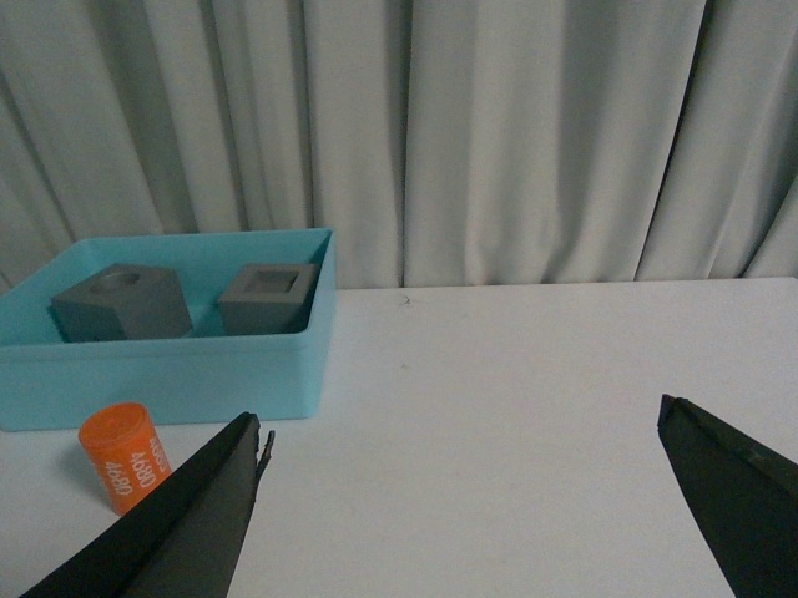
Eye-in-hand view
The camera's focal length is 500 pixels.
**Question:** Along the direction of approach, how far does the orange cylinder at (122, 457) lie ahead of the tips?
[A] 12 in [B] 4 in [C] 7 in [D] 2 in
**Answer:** C

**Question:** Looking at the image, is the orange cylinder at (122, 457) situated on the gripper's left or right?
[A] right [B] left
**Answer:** B

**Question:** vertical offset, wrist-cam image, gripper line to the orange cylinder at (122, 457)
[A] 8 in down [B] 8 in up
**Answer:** A

